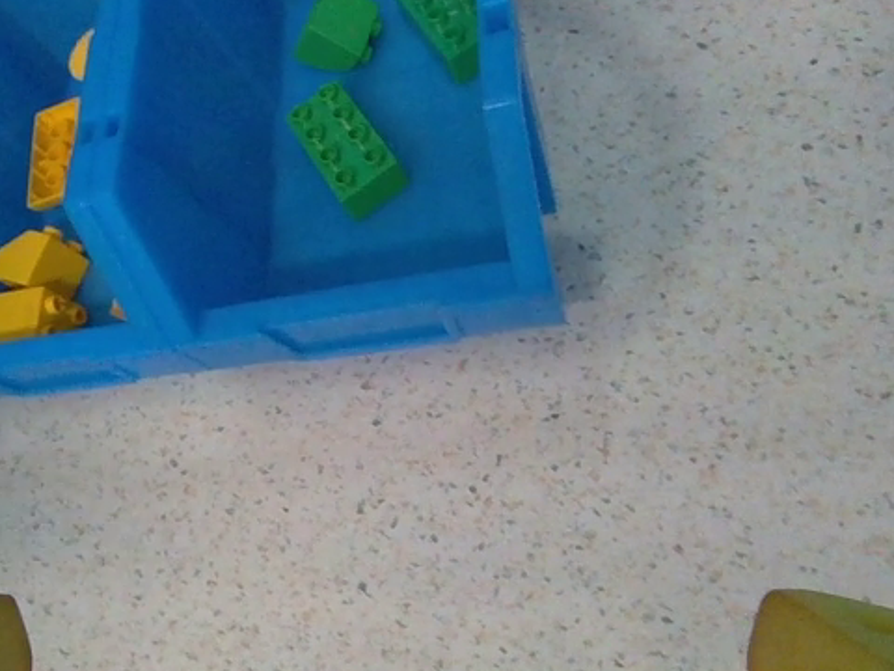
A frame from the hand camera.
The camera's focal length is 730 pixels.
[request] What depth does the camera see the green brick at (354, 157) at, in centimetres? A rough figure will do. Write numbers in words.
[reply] thirty-three centimetres
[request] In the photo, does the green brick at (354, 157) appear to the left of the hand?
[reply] yes
